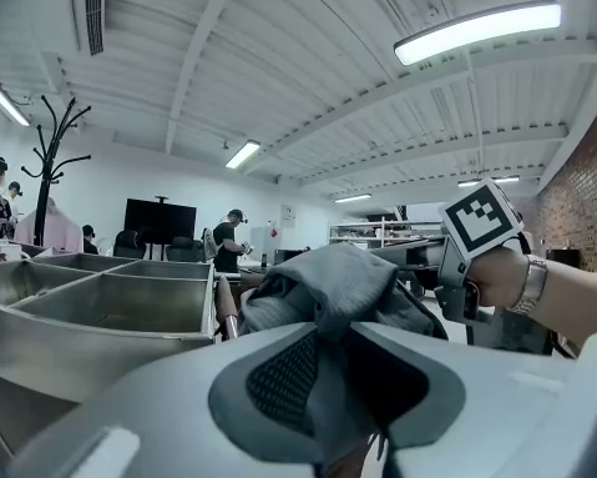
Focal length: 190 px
[request] What's the camera's distance to the spot at pixel 288,377?
[reply] ~7.5 cm
[request] From where this photo was taken, how far away is the spot at pixel 396,353?
[reply] ~5.9 cm
[request] How far off is the spot at pixel 364,337 from whoever took this picture?
[reply] ~7.8 cm
[request] Judging from the image, how far is the spot at pixel 451,355 from the spot at pixel 288,377?
[reply] ~6.9 cm
[request] How far is the spot at pixel 451,355 from me, looking through this camera?
[reply] ~4.9 cm
[request] Tell me the distance between the camera and the spot at pixel 294,342.
[reply] ~7.9 cm
[request] If you stretched a string from the spot at pixel 364,337 straight to the spot at pixel 284,372, how long would it be?
[reply] ~3.9 cm
